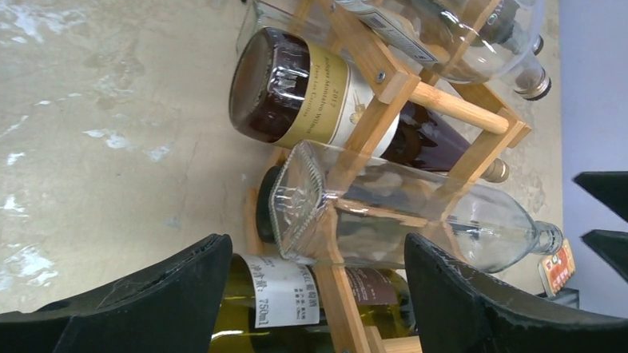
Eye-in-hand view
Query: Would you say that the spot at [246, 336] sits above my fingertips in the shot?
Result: No.
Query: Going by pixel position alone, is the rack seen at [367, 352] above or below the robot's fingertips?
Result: The rack seen at [367, 352] appears below the robot's fingertips in the picture.
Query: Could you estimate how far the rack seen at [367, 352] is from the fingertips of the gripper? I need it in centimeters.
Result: Looks like 7.2 cm.
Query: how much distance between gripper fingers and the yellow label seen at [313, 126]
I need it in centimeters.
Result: I estimate 9.5 cm.
